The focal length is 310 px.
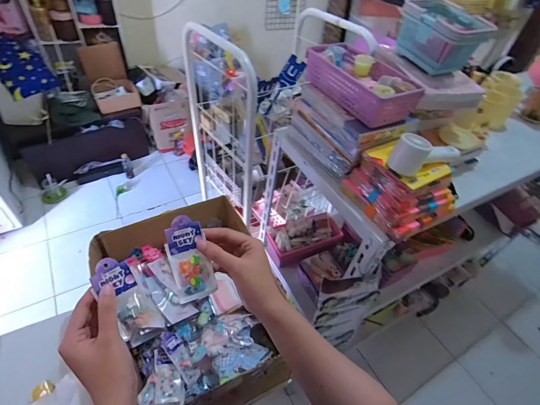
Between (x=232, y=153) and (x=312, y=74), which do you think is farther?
(x=232, y=153)

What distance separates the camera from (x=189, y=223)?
38.8 cm

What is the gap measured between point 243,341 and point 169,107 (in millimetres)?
1879

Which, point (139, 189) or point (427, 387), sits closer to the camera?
point (427, 387)

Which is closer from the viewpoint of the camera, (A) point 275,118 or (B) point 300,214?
(A) point 275,118

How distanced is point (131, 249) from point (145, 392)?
1.004 feet

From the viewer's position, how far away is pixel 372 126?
59.8 centimetres

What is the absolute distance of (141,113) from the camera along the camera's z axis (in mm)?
2137

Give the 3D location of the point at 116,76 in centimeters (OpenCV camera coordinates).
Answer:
(-104.0, -85.3, 213.1)

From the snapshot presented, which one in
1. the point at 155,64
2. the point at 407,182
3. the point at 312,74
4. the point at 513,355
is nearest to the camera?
the point at 407,182

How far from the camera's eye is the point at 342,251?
1.024m

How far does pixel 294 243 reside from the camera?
1.013 m

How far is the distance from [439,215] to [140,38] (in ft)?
8.089

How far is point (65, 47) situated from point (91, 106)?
40.2 centimetres

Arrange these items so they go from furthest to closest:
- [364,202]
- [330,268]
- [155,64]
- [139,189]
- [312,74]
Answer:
[155,64] → [139,189] → [330,268] → [312,74] → [364,202]

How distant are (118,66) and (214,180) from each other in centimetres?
141.0

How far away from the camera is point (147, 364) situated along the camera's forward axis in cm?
66.5

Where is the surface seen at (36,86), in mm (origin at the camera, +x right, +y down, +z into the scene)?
(-1248, -620, 1676)

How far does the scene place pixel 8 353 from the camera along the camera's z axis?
28.81 inches

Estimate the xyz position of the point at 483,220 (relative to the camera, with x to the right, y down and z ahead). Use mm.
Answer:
(883, 75, 1296)

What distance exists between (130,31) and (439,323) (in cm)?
270.2

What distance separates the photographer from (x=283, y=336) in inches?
15.75

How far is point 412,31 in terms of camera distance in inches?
25.76
